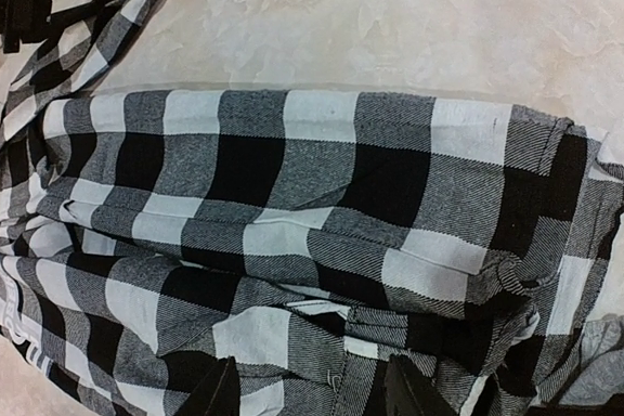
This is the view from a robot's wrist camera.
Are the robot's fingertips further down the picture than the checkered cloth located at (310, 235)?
Yes
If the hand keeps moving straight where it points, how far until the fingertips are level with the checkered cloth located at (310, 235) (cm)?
About 8.4 centimeters
